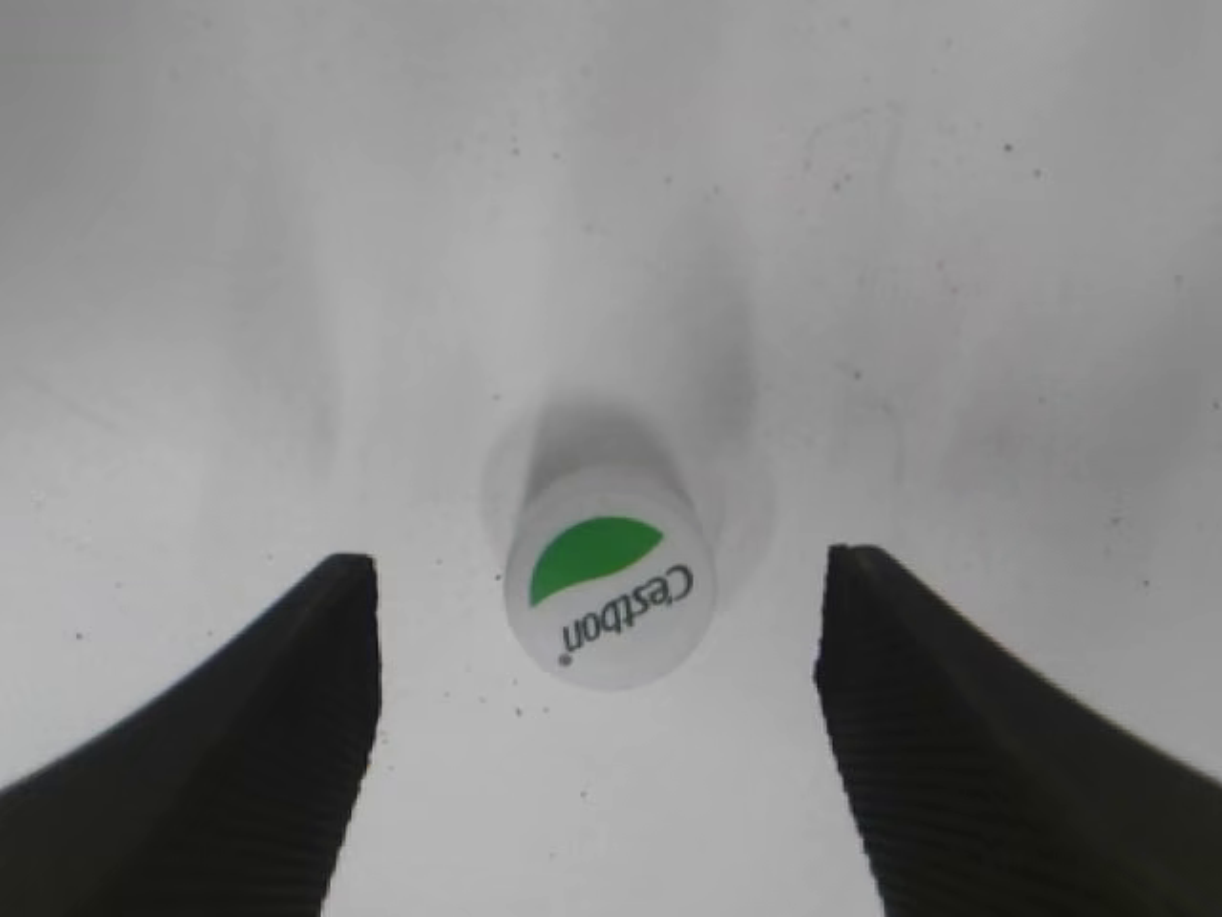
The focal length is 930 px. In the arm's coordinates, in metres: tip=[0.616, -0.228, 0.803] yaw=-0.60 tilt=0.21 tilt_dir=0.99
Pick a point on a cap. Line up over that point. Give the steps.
Cap: at (608, 591)
Going straight down, the gripper lands at: (605, 592)
Gap right in the image ~ 0.000 m
Gap up in the image ~ 0.000 m
Image right, in the arm's axes = (cos(yaw), sin(yaw)) = (cos(-0.60), sin(-0.60)) = (0.825, -0.565)
Image up, in the arm's axes = (-sin(yaw), cos(yaw)) = (0.565, 0.825)
Move = gap right * image right + gap up * image up = 0.000 * (0.825, -0.565) + 0.000 * (0.565, 0.825) = (0.000, 0.000) m
Goal = tip + move = (0.616, -0.228) + (0.000, 0.000) = (0.616, -0.228) m
Distance to move = sqrt(0.000**2 + 0.000**2) = 0.000 m
Lined up before moving (within 0.02 m)? 0.000 < 0.02, so yes
